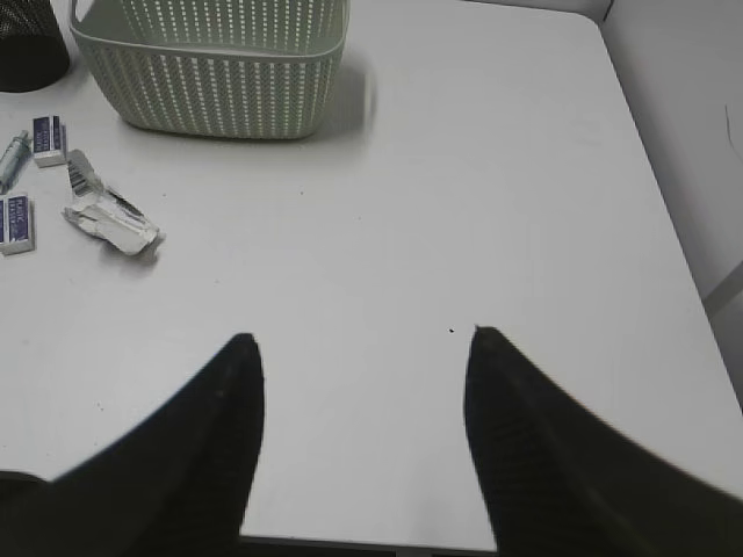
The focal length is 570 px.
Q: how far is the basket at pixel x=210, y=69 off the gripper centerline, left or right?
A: 0.107 metres to the left
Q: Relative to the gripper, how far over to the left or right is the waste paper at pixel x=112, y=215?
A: 0.176 metres to the left
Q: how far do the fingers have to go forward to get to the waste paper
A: approximately 0.288 metres
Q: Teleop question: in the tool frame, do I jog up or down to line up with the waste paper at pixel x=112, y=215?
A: down
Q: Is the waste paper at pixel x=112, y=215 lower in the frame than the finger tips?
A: no
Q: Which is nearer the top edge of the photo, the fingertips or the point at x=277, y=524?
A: the fingertips
